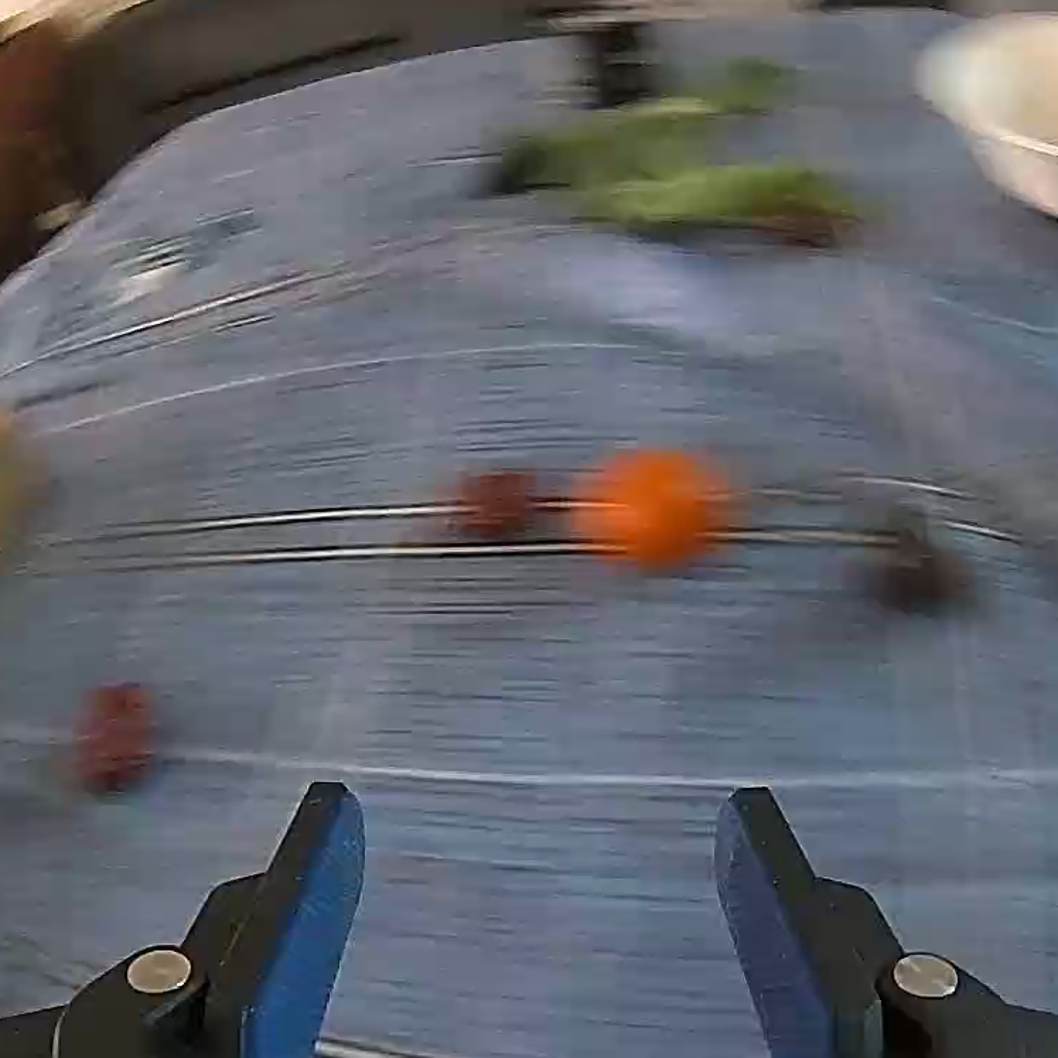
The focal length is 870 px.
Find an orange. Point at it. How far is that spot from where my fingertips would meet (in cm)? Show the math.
Where the fingertips would meet: at (540, 818), depth ~ 12.9 cm
Orange: at (654, 505), depth ~ 21.3 cm
Ahead = object depth - fingertip depth = 21.3 - 12.9 = 8.4 cm
Right of the fingertips ~ 2.9 cm
Down from the fingertips ~ -5.5 cm
Total distance = sqrt(ahead**2 + right**2 + down**2) = sqrt(8.4**2 + 2.9**2 + (-5.5)**2) = 10.5 cm
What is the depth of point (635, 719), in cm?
19.5
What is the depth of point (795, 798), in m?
0.173
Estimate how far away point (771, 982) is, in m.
0.086
